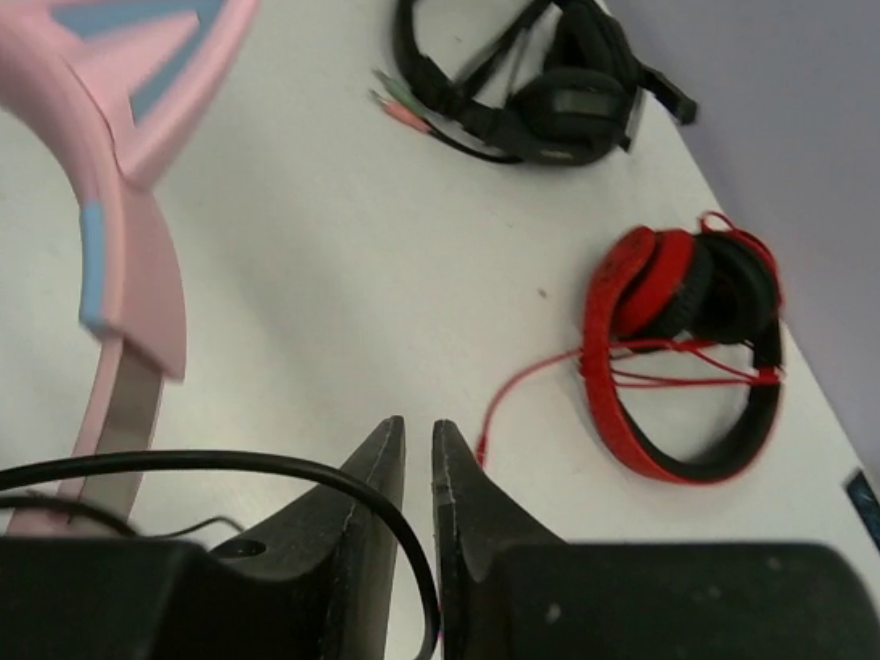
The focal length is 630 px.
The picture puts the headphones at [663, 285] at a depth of 40.3 centimeters.
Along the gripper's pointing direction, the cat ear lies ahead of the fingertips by 4.0 centimeters.
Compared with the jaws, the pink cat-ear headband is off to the left.
